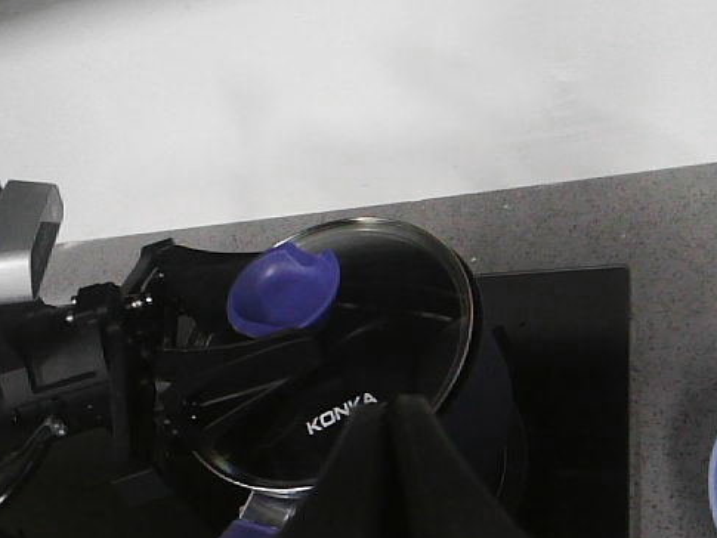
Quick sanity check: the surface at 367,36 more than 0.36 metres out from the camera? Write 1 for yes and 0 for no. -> 1
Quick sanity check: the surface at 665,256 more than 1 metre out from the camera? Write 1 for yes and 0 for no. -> 0
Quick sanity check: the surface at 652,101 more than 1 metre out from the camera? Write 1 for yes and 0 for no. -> 0
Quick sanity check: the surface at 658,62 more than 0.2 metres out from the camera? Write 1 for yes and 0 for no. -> 1
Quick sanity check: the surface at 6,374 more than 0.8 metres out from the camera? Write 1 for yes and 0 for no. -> 0
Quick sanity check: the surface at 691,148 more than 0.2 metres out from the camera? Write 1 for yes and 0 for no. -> 1
